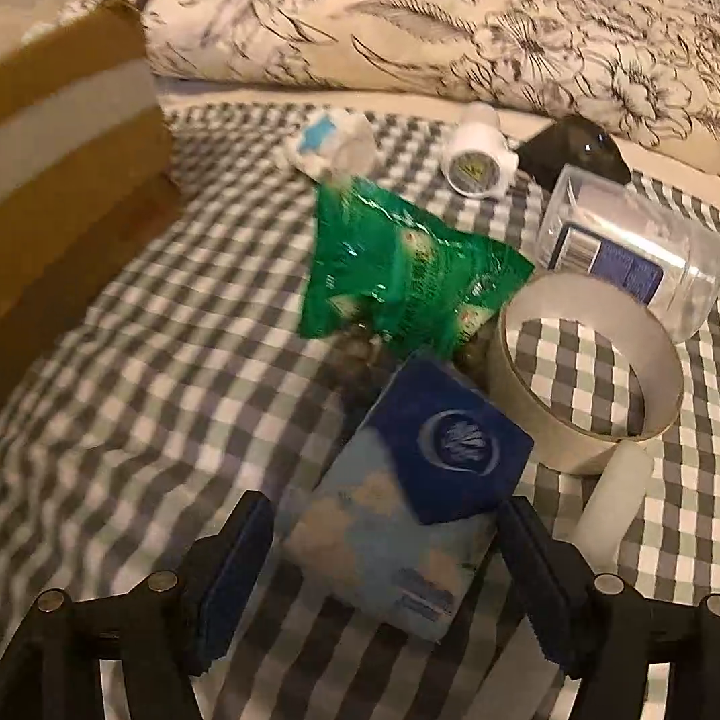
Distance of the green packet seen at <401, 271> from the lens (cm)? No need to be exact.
roughly 15 centimetres
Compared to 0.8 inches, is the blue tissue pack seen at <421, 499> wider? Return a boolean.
true
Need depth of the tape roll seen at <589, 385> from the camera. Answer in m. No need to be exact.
roughly 0.16 metres
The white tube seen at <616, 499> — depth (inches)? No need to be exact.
roughly 5 inches
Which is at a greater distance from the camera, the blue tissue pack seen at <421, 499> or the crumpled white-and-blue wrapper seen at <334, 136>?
the crumpled white-and-blue wrapper
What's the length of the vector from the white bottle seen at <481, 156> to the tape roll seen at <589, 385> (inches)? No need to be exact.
roughly 6 inches
